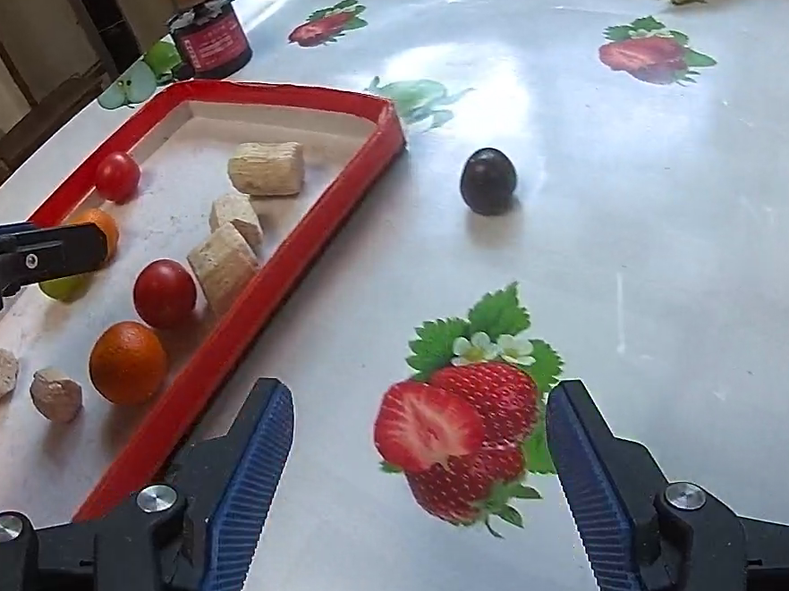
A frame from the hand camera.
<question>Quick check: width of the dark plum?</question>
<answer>The physical width of the dark plum comes out to 25 mm.</answer>
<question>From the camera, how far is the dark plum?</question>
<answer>The estimated depth of the dark plum from the camera is 237 mm.</answer>
